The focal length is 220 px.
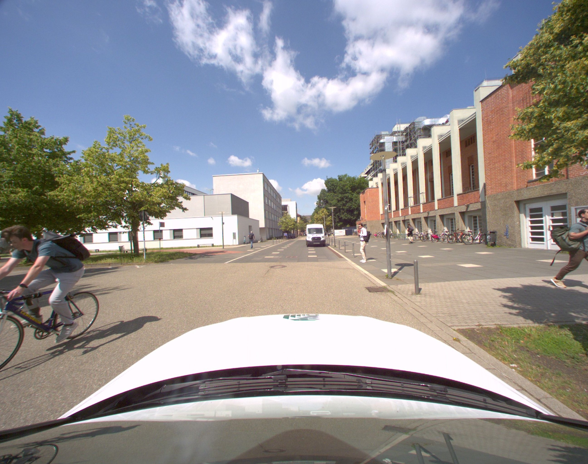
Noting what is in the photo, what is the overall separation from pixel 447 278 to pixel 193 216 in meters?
36.3

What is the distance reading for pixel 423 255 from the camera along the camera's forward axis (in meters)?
11.0

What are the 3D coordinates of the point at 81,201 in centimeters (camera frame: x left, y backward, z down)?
(1184, -1203, -157)

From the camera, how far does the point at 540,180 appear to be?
97.4 inches

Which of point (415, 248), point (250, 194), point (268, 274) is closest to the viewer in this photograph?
point (268, 274)

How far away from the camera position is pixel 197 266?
35.1ft

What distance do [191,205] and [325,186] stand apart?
164ft

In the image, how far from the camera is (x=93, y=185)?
423 inches

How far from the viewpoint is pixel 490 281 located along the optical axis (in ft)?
18.4

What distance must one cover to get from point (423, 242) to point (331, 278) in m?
16.8

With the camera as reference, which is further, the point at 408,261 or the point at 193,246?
the point at 193,246

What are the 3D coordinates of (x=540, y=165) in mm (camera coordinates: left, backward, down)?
(-2800, -2547, -748)

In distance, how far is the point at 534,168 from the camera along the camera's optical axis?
2625 mm

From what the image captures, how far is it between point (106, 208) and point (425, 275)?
724 inches

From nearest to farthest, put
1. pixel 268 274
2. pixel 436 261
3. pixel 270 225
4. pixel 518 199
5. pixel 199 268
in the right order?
1. pixel 268 274
2. pixel 436 261
3. pixel 199 268
4. pixel 518 199
5. pixel 270 225

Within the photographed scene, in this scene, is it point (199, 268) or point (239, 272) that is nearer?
point (239, 272)

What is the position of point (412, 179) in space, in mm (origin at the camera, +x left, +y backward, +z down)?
(-16931, -32478, -7428)

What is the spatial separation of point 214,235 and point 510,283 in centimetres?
3288

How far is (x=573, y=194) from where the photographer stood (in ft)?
30.0

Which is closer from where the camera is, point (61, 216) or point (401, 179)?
point (61, 216)

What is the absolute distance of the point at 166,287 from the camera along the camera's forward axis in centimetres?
639

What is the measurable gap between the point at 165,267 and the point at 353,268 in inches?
348

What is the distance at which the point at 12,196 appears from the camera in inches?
472
